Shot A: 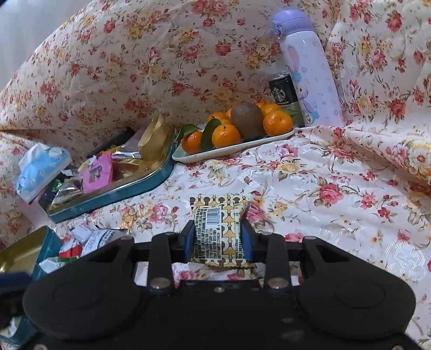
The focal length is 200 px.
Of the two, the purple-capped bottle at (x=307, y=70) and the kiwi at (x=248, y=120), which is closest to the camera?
The purple-capped bottle, I think.
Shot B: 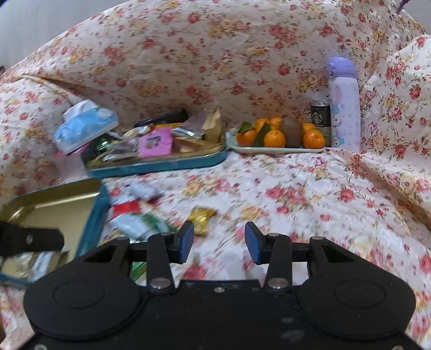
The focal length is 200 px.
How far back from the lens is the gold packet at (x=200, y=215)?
Its depth is about 22.7 cm.
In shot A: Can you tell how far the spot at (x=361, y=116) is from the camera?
22.4 cm or so.
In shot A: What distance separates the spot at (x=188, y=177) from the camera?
Roughly 27.4 cm from the viewpoint.
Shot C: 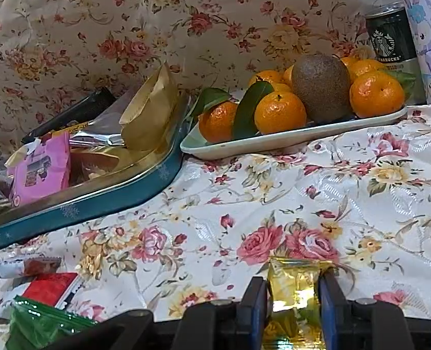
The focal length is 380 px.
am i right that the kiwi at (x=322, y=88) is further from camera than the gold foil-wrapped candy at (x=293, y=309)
Yes.
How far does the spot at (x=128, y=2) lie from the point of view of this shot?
37.0 cm or so.
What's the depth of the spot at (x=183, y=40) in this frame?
40.0 cm.
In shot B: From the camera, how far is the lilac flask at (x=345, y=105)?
The lilac flask at (x=345, y=105) sits about 30.5 cm away.
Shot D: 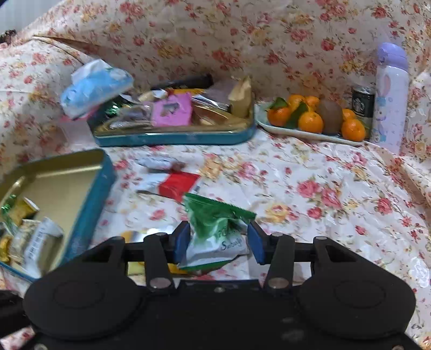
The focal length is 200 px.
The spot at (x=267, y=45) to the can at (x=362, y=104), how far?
roughly 20.8 cm
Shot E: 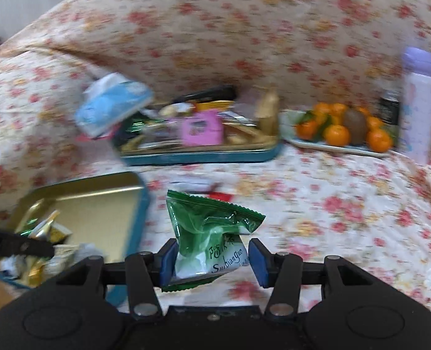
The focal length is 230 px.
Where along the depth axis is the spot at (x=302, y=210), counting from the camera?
It's about 26.7 cm away.
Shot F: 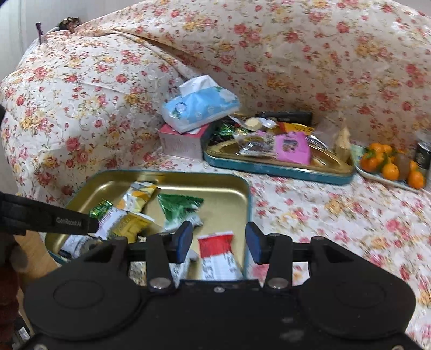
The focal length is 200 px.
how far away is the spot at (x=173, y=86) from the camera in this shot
Approximately 45.3 cm.
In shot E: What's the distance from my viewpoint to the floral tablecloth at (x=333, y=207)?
Its depth is about 25.9 cm.
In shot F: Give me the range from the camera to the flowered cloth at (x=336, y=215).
Around 27.3 cm.
